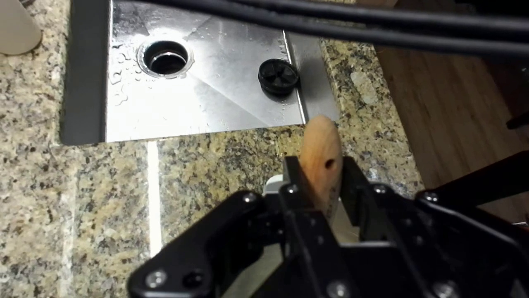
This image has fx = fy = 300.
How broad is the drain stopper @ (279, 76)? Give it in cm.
9 cm
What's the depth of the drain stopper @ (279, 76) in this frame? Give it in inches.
25 in
